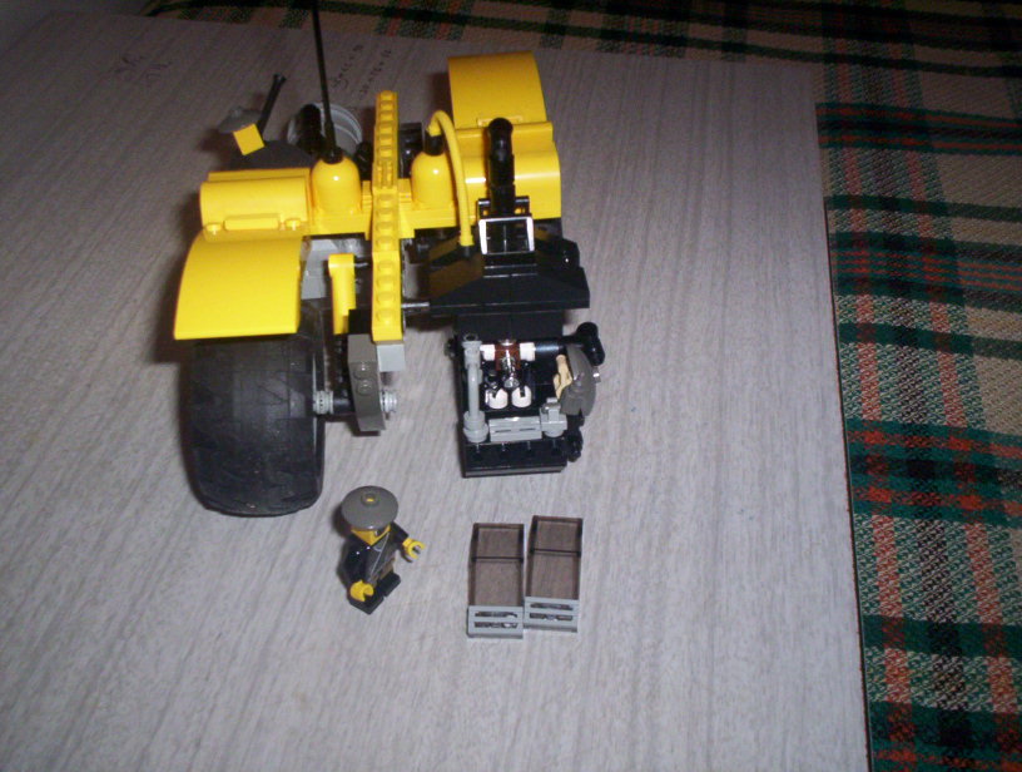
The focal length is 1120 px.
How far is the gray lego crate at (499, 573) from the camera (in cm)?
33.9
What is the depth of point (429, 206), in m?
0.306
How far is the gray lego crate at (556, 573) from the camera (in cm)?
34.1
